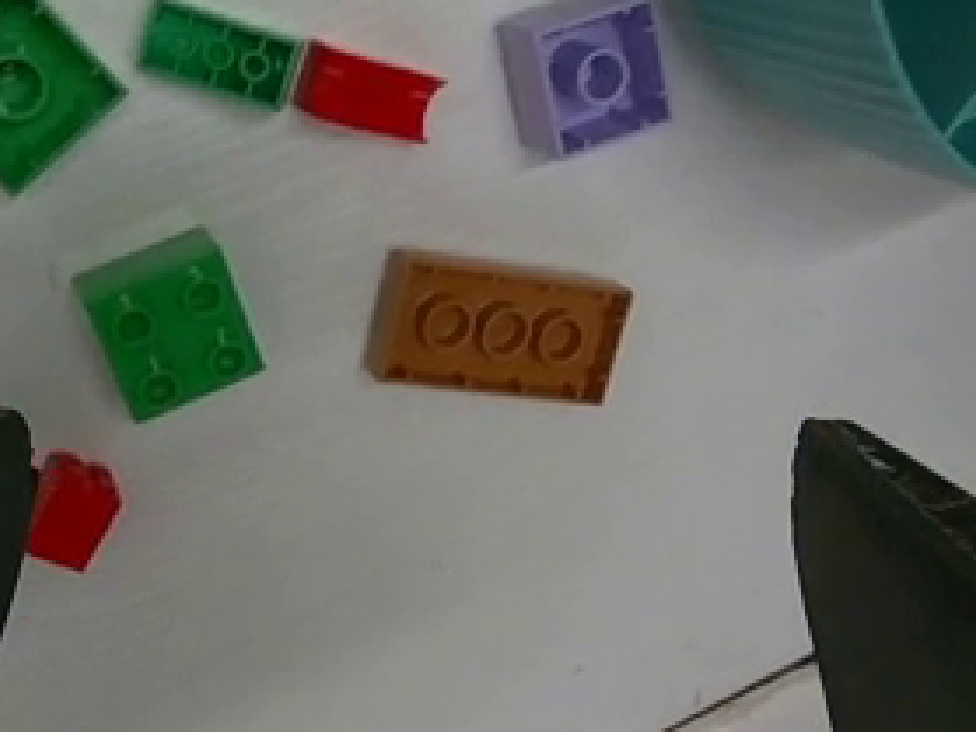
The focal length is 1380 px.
For the purple brick seen at (585, 68) to end up at the teal divided bowl seen at (974, 1), does it shift right or left?
(A) right
(B) left
A
Compared with 20 millimetres, is the purple brick seen at (585, 68) narrower?
(A) Yes
(B) No
B
